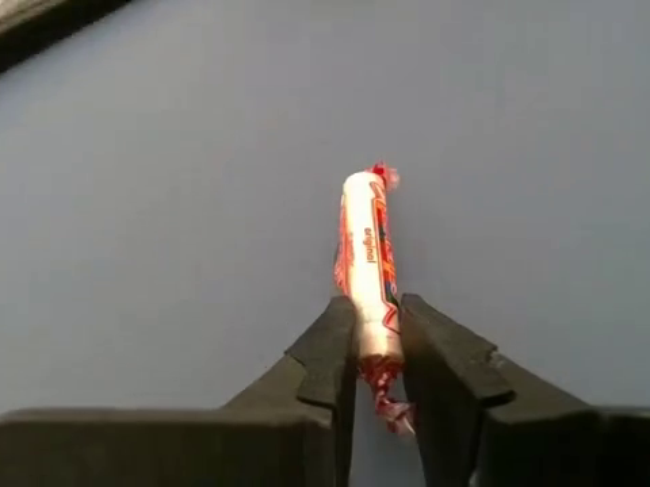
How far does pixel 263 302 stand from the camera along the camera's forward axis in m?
0.13

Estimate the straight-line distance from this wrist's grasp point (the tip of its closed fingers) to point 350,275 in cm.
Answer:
1.4

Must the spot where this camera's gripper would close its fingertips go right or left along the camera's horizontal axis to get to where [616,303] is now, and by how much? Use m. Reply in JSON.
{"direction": "right", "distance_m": 0.063}

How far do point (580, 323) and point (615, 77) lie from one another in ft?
0.42

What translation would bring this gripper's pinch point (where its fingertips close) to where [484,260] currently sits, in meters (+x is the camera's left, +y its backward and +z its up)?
(-0.035, -0.021, 0.015)

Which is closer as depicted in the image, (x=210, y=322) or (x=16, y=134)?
(x=210, y=322)

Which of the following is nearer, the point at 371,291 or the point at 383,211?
the point at 371,291

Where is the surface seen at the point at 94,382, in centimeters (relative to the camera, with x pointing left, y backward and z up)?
(6.4, -12.2, -3.8)

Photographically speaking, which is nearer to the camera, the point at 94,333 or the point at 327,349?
the point at 327,349

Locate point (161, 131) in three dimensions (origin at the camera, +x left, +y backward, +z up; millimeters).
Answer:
(73, -199, 50)

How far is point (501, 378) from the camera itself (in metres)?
0.07

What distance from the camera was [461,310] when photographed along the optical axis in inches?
4.73

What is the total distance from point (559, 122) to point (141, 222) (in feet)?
0.53

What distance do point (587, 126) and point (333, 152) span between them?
96mm

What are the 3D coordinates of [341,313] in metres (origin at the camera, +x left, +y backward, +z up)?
(-0.004, -0.092, -0.015)

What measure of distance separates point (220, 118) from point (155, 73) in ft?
0.22

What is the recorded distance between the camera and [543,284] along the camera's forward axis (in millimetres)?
121

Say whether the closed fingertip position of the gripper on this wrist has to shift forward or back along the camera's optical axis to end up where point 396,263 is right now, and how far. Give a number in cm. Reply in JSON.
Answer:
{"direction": "forward", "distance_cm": 2.5}

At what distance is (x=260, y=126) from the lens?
0.626 ft

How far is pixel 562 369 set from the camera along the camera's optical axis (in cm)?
10.1

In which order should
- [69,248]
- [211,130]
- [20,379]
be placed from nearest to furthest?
[20,379] → [69,248] → [211,130]

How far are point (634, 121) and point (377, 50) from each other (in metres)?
0.12

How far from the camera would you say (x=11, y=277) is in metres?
0.15

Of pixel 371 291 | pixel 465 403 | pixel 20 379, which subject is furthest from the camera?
pixel 20 379

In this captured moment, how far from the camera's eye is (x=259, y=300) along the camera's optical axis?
0.13 m

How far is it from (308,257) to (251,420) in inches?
4.14

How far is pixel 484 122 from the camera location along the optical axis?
6.77 inches
